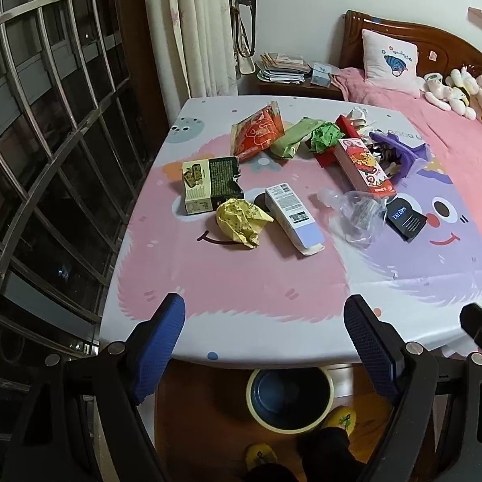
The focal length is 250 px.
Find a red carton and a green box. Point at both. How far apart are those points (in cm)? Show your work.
Red carton: at (364, 166), depth: about 38.7 cm
Green box: at (212, 184), depth: about 38.6 cm
Offset across the image: about 26.1 cm
Depth offset = 38.7 - 38.6 = 0.1 cm
Total distance = sqrt(offset across the image^2 + depth offset^2) = sqrt(26.1^2 + 0.1^2) = 26.1 cm
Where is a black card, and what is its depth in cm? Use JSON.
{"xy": [405, 218], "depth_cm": 37.1}
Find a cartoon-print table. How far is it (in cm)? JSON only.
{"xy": [236, 293], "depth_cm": 30.7}
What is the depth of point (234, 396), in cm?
71.4
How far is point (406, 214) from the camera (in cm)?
37.5
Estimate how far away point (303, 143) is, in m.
0.491
